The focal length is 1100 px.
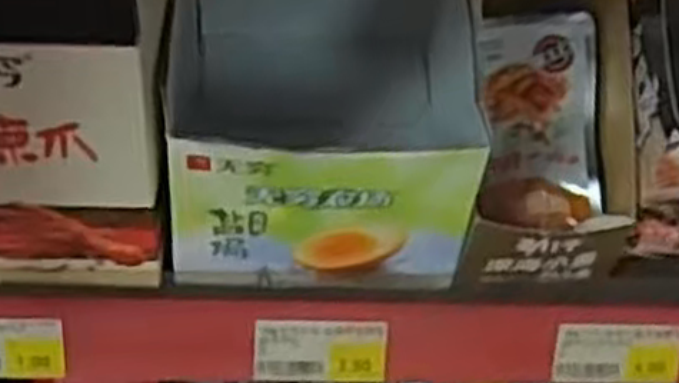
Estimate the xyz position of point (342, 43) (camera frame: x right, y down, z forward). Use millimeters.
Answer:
(1, -76, 573)

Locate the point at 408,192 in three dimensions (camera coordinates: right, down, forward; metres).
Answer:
(0.028, 0.000, 0.446)

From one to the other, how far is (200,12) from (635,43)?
21.2 cm

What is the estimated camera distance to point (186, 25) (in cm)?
56.2

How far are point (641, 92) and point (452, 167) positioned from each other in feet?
0.347

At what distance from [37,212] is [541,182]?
225mm

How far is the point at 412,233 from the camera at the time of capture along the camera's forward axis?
47.1 centimetres

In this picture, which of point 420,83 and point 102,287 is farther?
point 420,83

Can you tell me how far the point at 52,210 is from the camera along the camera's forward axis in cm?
45.0

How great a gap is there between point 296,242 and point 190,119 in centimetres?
13.4

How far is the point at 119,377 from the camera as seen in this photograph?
24.94 inches

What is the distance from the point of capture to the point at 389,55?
22.96 inches

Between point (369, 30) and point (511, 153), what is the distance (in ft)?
0.367

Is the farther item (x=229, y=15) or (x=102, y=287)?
(x=229, y=15)

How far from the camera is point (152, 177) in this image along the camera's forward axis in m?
0.436

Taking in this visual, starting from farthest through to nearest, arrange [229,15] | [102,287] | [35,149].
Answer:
[229,15]
[102,287]
[35,149]

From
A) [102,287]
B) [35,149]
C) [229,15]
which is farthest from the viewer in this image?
[229,15]

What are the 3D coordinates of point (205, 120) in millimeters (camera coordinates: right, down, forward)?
(-70, -37, 576)

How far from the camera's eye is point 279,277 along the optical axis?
490 millimetres

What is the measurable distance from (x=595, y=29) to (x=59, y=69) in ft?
0.875

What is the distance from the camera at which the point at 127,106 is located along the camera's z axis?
1.318 ft

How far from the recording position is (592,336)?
20.33 inches

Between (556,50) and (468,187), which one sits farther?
(556,50)
